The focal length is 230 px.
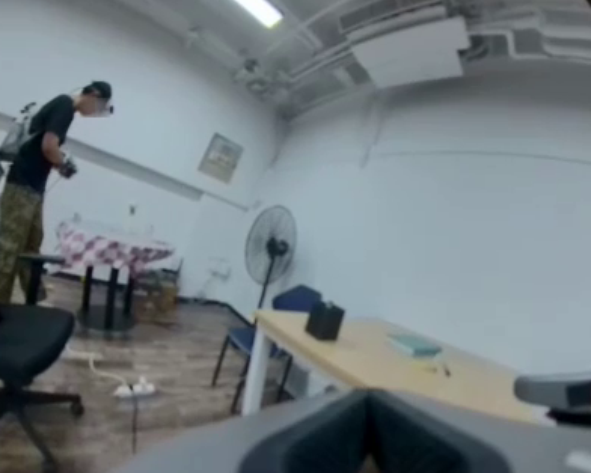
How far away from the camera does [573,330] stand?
0.527 meters

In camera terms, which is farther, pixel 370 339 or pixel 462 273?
pixel 462 273

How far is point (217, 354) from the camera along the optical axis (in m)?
1.825

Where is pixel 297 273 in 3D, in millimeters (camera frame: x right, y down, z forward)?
(16, 363, 2272)

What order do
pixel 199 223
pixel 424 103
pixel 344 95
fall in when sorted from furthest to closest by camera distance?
pixel 199 223, pixel 344 95, pixel 424 103

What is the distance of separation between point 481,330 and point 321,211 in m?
1.748

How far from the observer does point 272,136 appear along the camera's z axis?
11.400ft

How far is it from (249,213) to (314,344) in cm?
291.8

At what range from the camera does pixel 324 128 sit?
109.51 inches

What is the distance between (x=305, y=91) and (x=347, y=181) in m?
1.773

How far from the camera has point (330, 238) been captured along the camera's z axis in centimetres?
207.0

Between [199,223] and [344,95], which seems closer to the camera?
[344,95]

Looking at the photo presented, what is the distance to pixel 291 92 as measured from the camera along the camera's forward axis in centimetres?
303.0

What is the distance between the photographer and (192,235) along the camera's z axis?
119.09 inches

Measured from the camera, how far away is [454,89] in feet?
5.265

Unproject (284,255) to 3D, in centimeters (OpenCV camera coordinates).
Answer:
(-11.3, 18.2, 227.5)

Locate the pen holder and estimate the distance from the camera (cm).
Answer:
(323, 324), 68.3 cm

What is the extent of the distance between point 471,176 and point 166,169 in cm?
310.8
